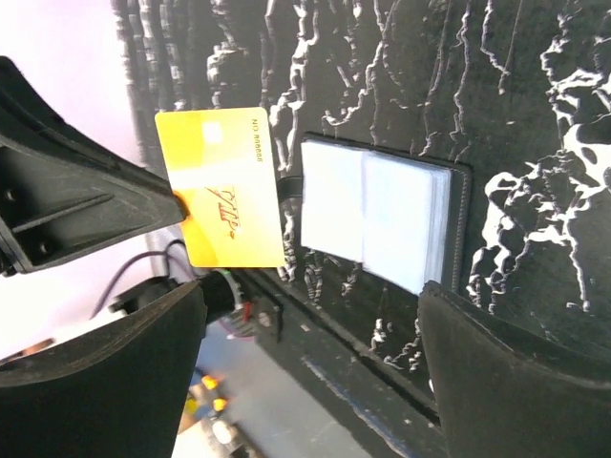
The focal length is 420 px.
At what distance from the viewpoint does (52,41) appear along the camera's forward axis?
0.56 metres

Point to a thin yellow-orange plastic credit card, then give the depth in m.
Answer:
(221, 186), 0.207 m

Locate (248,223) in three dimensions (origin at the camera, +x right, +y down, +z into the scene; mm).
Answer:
(-29, -3, 215)

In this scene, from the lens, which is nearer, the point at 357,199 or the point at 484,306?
the point at 484,306

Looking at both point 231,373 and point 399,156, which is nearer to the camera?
point 399,156

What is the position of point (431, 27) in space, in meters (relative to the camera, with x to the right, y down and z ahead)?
(0.074, -0.118, 0.240)

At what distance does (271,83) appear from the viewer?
37.0 cm

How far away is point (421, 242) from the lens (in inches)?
11.20

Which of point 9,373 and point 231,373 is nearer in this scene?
point 9,373

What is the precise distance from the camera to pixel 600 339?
0.746ft

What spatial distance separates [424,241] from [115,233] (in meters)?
0.19

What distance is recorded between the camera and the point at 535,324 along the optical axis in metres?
0.26

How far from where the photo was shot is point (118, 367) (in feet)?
0.27

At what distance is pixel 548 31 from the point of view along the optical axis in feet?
0.65

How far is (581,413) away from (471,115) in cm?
21.7

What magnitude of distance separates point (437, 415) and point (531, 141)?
0.838 feet

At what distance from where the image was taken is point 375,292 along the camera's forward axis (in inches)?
14.22

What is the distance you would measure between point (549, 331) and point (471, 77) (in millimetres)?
160
